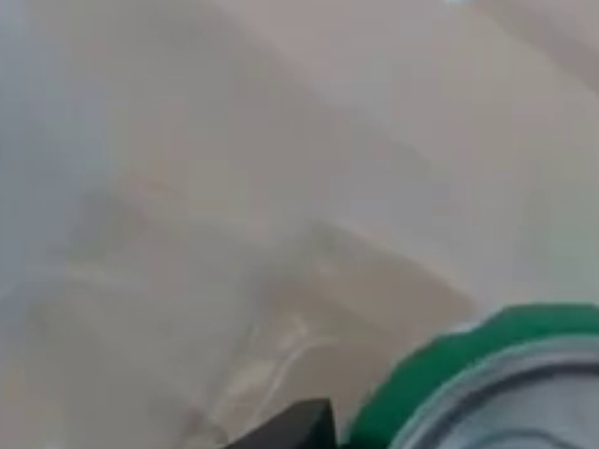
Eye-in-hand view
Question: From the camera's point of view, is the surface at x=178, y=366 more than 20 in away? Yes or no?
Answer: no

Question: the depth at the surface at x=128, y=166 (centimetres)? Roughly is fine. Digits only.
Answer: 21

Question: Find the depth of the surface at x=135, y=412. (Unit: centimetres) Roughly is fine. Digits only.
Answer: 20

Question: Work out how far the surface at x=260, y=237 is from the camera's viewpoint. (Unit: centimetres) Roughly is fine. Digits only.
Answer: 21

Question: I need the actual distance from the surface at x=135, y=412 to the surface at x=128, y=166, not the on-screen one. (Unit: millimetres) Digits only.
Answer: 58

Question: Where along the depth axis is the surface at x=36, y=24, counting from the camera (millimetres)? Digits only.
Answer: 217

